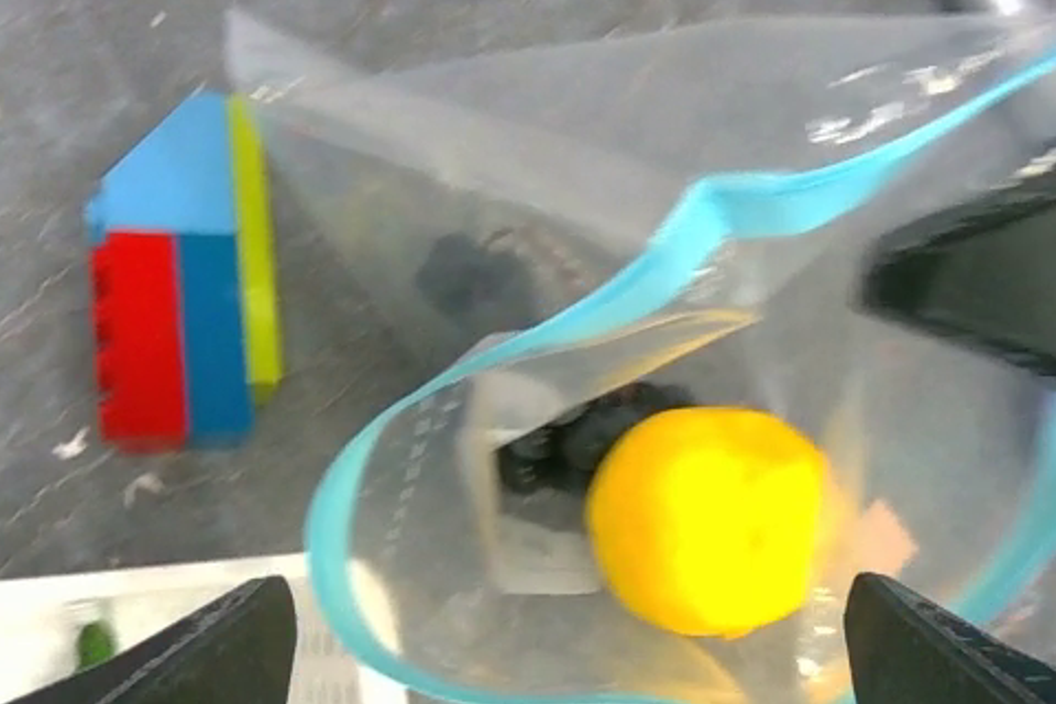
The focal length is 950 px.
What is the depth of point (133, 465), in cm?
30.6
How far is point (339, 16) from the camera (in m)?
0.362
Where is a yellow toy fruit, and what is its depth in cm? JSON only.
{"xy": [713, 513], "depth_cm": 25.4}
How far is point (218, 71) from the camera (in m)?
0.338
